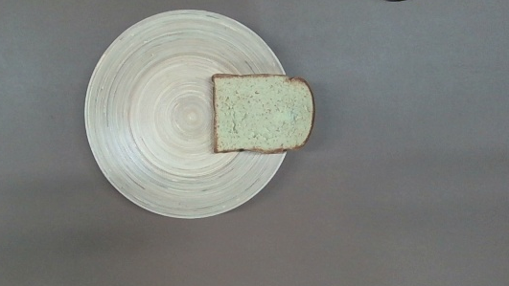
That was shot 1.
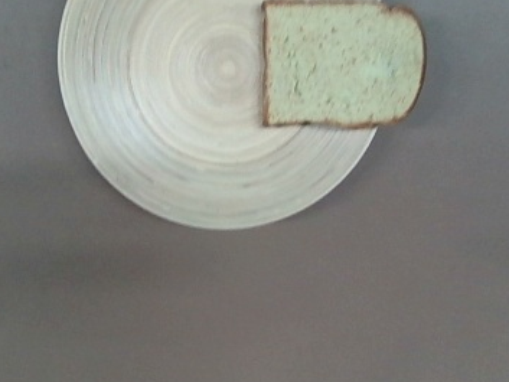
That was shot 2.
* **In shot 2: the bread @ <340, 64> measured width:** 6 in
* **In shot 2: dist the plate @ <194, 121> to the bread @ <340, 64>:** 6 in
